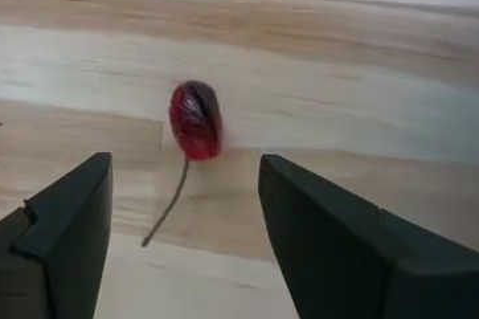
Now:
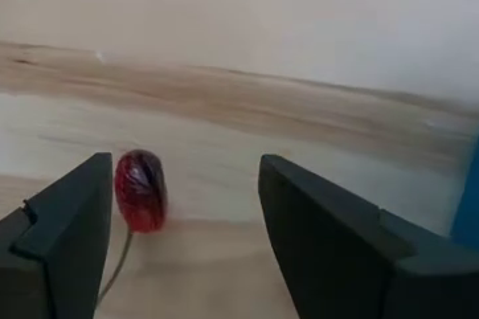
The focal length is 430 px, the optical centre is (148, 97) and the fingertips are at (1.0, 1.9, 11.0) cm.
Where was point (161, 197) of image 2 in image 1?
[216, 128]
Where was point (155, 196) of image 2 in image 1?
[209, 127]
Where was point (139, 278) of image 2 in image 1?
[199, 204]
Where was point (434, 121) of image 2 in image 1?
out of view
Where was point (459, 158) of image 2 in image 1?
out of view
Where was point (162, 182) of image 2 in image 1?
[217, 112]
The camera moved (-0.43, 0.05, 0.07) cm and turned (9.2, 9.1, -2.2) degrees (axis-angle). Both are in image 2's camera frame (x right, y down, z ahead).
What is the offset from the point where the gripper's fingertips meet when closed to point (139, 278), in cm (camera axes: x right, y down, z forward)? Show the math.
Match in image 1: (199, 204)
Lens distortion: small
Without the rotation = (199, 204) rotated by (-9.2, -9.1, 2.2) degrees = (126, 281)
Shift in x = 126 - 139 = -13 px
Pixels from centre = 126 - 148 = -22 px
Depth = (focal length * move right - pixels from centre * move ahead) / shift = (430 * (-0.43) - (-22) * 0.07) / (-13) = (-184.9 - (-1.54)) / (-13) = -183.36 / (-13) = 14.1 cm
Right of the camera = (x - centre x) * depth / focal length = (139 - 148) * 14.1 / 430 = -0.3 cm
Down from the camera = (y - centre y) * depth / focal length = (278 - 97) * 14.1 / 430 = 5.9 cm
Offset = (right, down, depth) - fingertips = (-0.3, 5.9, 14.1) - (1.0, 1.9, 11.0) = (-1.3, 4.0, 3.1) cm
If I closed now, would that point be between the fingertips? no
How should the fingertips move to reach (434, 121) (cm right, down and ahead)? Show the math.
Match in image 1: out of view, so can't triangulate
Depth ~ 13.2 cm
Right of the camera = (x - centre x) * depth / focal length = (434 - 148) * 13.2 / 430 = 8.8 cm
Down from the camera = (y - centre y) * depth / focal length = (121 - 97) * 13.2 / 430 = 0.7 cm
Offset = (right, down, depth) - fingertips = (8.8, 0.7, 13.2) - (1.0, 1.9, 11.0) = (7.8, -1.2, 2.2) cm
If I closed now, would that point be between the fingertips? no
